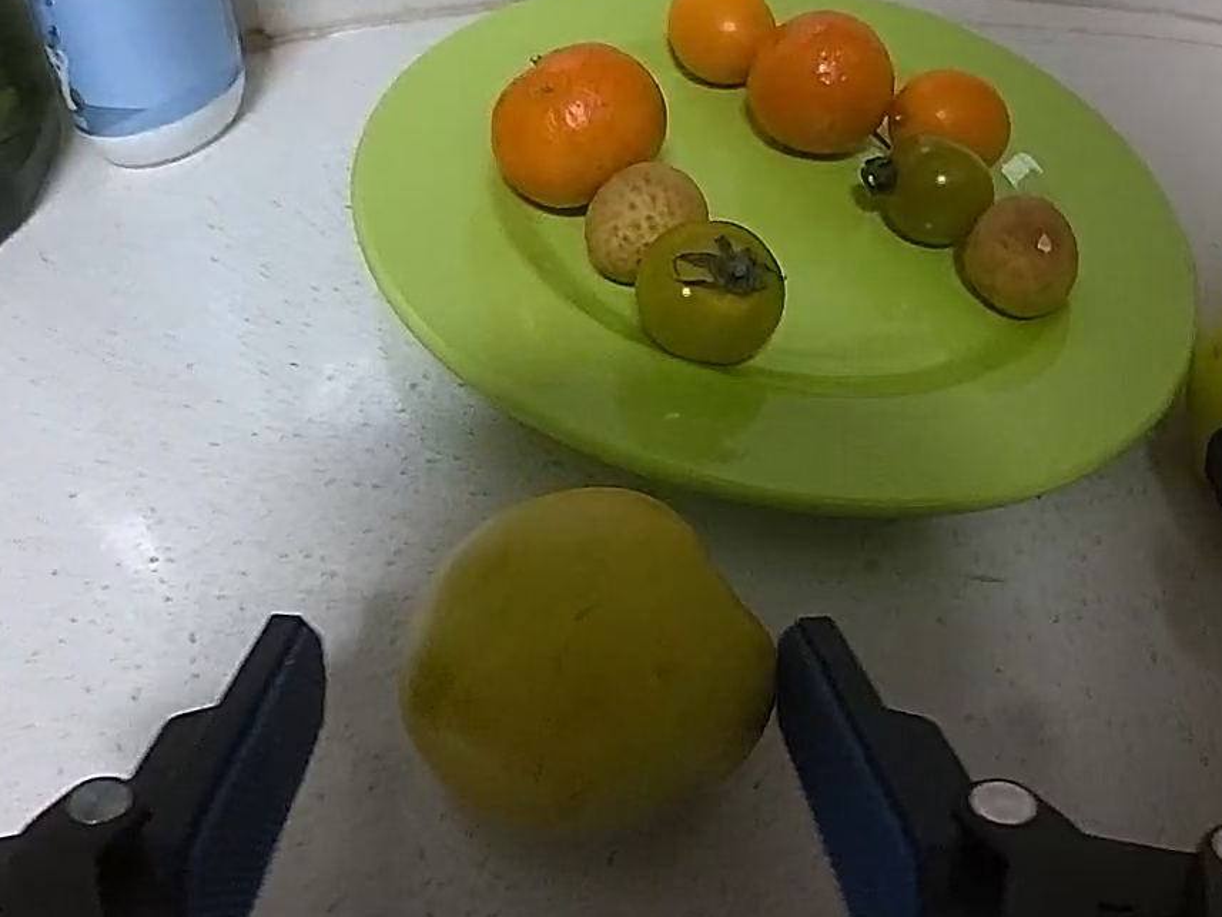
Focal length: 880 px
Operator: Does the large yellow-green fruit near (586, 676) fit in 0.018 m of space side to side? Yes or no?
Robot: no
